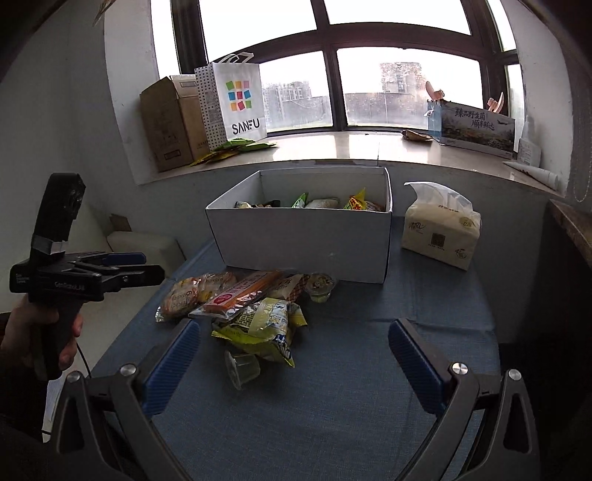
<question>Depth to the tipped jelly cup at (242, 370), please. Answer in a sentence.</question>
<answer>Relative to the camera, the tipped jelly cup at (242, 370) sits at a depth of 223 mm.</answer>
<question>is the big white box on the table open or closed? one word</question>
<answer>Open</answer>
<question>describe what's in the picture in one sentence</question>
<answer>A table with a blue cloth holds a white box, a pile of packaged snacks and a pack of tissues in front of an arched window, with a hand holding a black device on the left.</answer>
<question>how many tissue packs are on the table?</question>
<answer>Just one</answer>
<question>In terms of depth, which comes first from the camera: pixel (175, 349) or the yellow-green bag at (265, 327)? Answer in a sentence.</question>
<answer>Comparing pixel (175, 349) with the yellow-green bag at (265, 327), the nearer to the camera is pixel (175, 349).</answer>
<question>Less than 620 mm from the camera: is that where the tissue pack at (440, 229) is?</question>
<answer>yes</answer>
